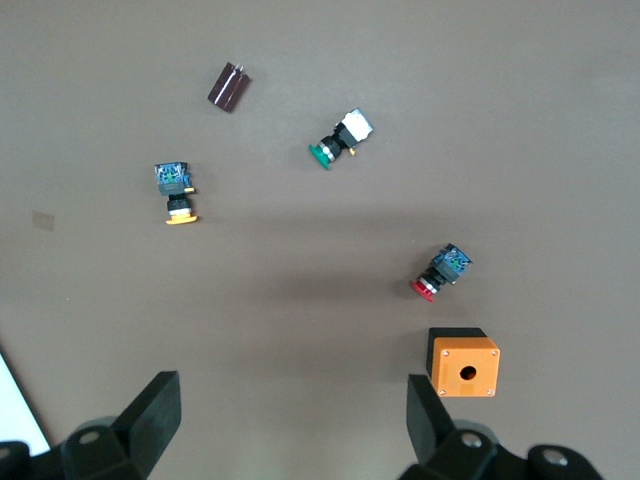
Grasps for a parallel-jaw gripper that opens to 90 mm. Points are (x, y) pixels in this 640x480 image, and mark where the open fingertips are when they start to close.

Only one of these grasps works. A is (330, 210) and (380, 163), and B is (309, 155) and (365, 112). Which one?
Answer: B

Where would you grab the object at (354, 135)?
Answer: [[327, 122], [355, 157]]

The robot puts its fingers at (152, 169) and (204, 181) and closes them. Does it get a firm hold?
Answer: Yes

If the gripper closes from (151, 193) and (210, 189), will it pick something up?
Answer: Yes

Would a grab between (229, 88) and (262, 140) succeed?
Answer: No

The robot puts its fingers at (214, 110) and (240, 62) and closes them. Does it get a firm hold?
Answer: Yes

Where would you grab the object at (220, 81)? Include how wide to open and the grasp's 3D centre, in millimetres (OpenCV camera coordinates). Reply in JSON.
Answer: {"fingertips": [[213, 77], [247, 100]], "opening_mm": 50, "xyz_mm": [-115, -190, 481]}

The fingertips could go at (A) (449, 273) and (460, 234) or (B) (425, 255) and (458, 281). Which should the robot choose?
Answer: B

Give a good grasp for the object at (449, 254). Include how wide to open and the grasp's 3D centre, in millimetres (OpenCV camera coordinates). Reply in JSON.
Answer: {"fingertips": [[414, 292], [466, 250]], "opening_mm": 90, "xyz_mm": [161, 42, 531]}

